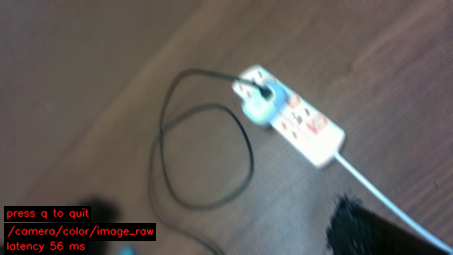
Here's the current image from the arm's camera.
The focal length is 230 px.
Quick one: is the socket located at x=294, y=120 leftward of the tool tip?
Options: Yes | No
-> No
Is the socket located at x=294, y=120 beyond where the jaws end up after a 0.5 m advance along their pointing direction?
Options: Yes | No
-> No
